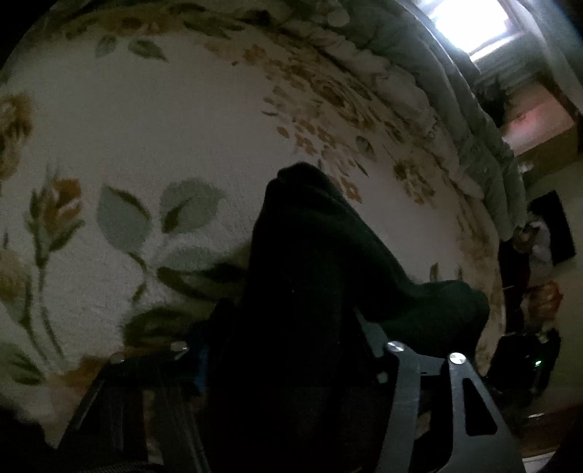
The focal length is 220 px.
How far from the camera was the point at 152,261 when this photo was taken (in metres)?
0.12

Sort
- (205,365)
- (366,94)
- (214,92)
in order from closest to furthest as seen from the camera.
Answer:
(205,365) < (214,92) < (366,94)

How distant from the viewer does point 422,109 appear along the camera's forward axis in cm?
41.3

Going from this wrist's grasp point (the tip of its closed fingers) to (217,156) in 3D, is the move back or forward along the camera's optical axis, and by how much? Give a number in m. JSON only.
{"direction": "forward", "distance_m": 0.034}

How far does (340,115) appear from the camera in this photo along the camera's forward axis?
0.948 ft

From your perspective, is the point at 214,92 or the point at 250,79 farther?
the point at 250,79

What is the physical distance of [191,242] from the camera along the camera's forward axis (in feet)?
0.44

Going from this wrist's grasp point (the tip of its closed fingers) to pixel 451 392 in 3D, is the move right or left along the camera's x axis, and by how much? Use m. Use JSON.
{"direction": "right", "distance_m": 0.054}

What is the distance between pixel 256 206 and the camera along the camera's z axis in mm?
169

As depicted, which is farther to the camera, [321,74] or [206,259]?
[321,74]

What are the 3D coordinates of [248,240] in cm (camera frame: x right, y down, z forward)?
(-2.7, -0.3, 15.7)

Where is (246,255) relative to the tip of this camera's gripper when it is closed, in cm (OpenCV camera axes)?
(-2.7, -2.7, 2.2)

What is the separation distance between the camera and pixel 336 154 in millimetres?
245

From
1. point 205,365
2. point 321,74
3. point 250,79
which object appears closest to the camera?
point 205,365

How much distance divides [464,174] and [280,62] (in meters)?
0.66

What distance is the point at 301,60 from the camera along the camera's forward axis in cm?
30.2

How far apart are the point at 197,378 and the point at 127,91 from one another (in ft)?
0.76

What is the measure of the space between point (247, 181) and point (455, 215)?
0.54m

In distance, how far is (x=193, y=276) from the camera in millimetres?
129

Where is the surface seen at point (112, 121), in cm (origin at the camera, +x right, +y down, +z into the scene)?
(-14.2, -10.1, 12.2)

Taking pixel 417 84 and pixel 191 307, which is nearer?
pixel 191 307

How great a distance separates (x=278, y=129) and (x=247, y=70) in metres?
0.11

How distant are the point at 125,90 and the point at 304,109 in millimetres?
207

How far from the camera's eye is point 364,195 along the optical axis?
0.808 feet

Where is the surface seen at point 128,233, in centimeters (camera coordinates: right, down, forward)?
(-9.7, -0.6, 11.4)

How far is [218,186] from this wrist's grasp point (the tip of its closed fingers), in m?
0.10

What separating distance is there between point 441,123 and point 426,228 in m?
0.38
